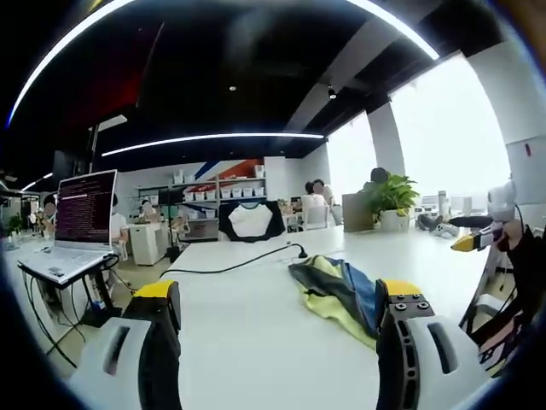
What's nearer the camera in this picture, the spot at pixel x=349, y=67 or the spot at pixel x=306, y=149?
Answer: spot at pixel x=349, y=67
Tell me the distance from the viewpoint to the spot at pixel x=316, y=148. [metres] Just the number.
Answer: 5.13
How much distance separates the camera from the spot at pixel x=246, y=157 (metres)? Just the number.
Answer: 5.64
